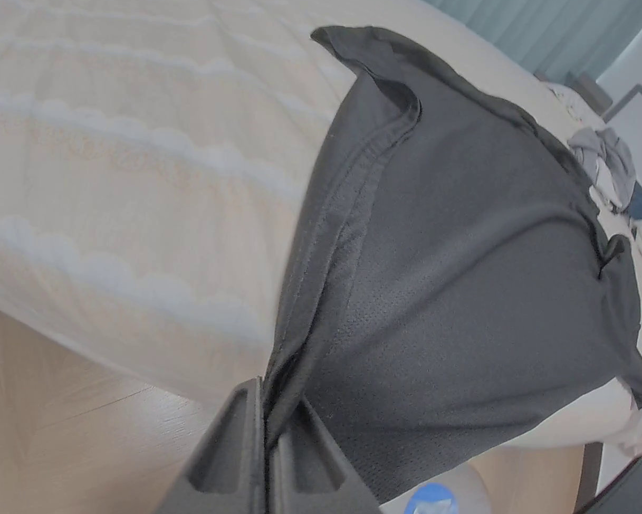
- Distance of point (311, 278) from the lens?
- About 11 cm.
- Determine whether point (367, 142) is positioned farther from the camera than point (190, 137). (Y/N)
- Y.
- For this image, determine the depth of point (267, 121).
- About 15 cm.
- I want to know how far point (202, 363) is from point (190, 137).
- About 12 cm.
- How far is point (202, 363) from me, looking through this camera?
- About 11 cm.
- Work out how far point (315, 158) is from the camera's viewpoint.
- About 15 cm.
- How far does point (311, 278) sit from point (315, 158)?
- About 8 cm.
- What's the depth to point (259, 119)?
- About 15 cm.
